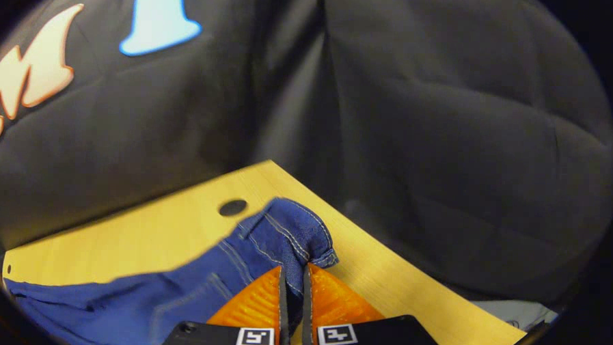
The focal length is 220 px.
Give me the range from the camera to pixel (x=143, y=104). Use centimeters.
31.3 centimeters

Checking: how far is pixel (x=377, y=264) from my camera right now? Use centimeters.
25.4 centimeters

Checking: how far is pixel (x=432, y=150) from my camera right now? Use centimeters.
48.8 centimeters

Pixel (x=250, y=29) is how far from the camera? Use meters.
0.377 meters

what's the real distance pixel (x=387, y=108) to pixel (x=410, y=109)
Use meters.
0.061 meters

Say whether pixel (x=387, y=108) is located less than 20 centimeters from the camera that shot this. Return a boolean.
False

